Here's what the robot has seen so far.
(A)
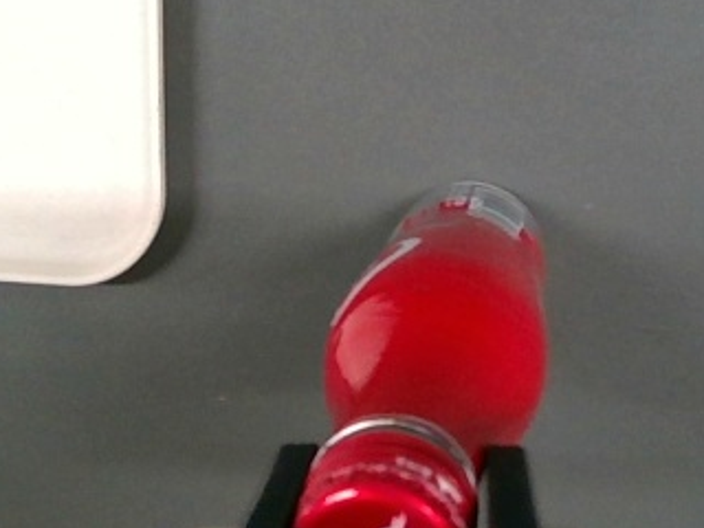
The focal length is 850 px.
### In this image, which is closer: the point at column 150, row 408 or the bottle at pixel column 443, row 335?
The bottle at pixel column 443, row 335

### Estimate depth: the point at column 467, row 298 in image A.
About 18.2 centimeters

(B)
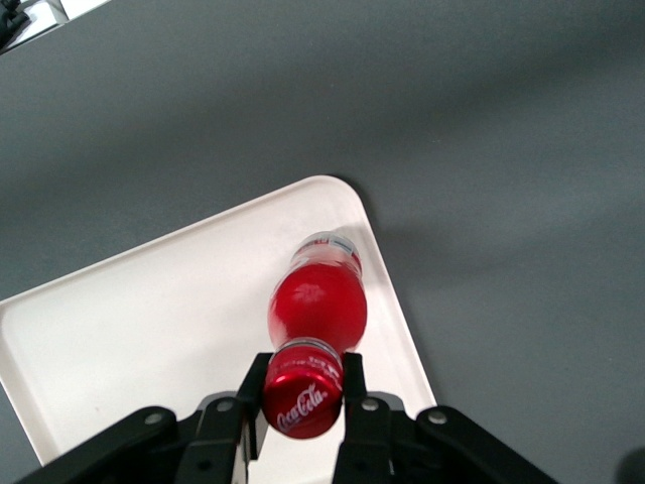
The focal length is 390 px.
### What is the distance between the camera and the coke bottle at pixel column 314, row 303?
About 17.7 centimeters

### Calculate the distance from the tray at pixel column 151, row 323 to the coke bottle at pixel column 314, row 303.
About 23.6 centimeters

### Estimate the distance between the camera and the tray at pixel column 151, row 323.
About 35.0 centimeters

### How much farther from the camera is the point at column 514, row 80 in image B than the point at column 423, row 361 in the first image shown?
12.4 centimeters

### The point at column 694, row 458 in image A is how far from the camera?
About 30.4 centimeters

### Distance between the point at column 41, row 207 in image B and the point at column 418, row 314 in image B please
About 34.4 centimeters

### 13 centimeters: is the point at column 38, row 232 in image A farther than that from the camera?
Yes

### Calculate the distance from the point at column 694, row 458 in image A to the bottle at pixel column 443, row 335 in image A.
About 17.8 centimeters

